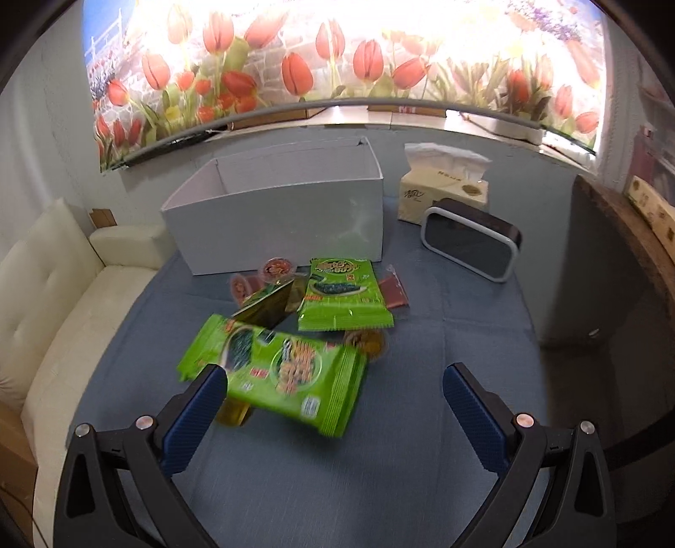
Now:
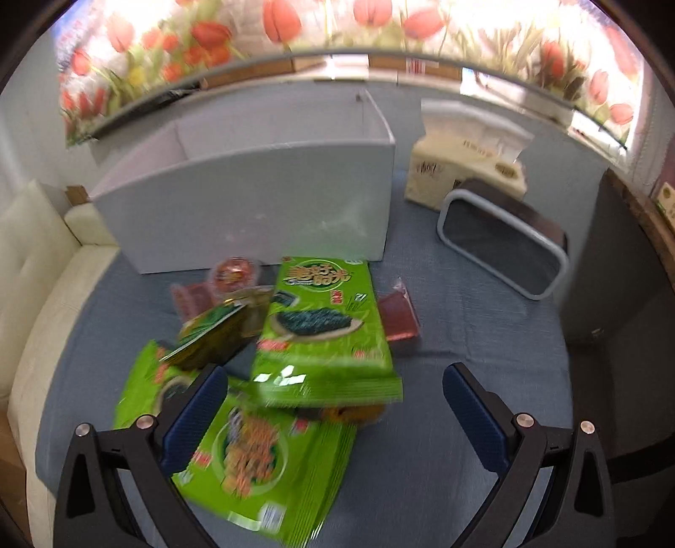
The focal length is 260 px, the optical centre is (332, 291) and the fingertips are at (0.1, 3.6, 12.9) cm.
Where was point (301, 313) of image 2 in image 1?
[328, 284]
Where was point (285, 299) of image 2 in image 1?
[317, 278]
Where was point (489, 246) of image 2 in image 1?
[459, 246]
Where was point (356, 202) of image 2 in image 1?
[360, 220]
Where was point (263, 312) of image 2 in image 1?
[301, 290]
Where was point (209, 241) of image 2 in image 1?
[255, 249]
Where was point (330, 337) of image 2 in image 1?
[347, 294]
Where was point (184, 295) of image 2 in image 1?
[242, 281]
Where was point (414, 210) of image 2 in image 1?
[405, 226]
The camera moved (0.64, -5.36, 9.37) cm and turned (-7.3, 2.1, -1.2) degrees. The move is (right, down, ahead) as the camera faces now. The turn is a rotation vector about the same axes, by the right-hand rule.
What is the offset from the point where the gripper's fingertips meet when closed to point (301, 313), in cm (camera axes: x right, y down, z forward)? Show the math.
Match in image 1: (328, 284)
Lens distortion: small
Without the rotation = (328, 284) rotated by (7.3, -2.1, 1.2) degrees = (319, 250)
Parallax in y = 250 - 313 = -63 px
Pixels from centre = 250 - 291 = -41 px
Depth = (focal length * move down - pixels from centre * move ahead) / parallax = (260 * (-5.36) - (-41) * 9.37) / (-63) = (-1393.6 - (-384.17)) / (-63) = -1009.43 / (-63) = 16.0 cm
Right of the camera = (x - centre x) * depth / focal length = (301 - 332) * 16.0 / 260 = -1.9 cm
Down from the camera = (y - centre y) * depth / focal length = (313 - 291) * 16.0 / 260 = 1.4 cm
From the fingertips = (right, down, depth) - fingertips = (-1.9, 1.4, 16.0) - (0.1, 3.6, 12.9) = (-2.0, -2.2, 3.1) cm
Between the fingers? no
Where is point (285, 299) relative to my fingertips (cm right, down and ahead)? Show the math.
Match in image 1: (317, 278)
Lens distortion: small
Without the rotation = (317, 278) rotated by (7.3, -2.1, 1.2) degrees = (308, 244)
Parallax in y = 244 - 299 = -55 px
Pixels from centre = 244 - 291 = -47 px
Depth = (focal length * move down - pixels from centre * move ahead) / parallax = (260 * (-5.36) - (-47) * 9.37) / (-55) = (-1393.6 - (-440.39)) / (-55) = -953.21 / (-55) = 17.3 cm
Right of the camera = (x - centre x) * depth / focal length = (285 - 332) * 17.3 / 260 = -3.1 cm
Down from the camera = (y - centre y) * depth / focal length = (299 - 291) * 17.3 / 260 = 0.5 cm
From the fingertips = (right, down, depth) - fingertips = (-3.1, 0.5, 17.3) - (0.1, 3.6, 12.9) = (-3.2, -3.1, 4.4) cm
Between the fingers? no
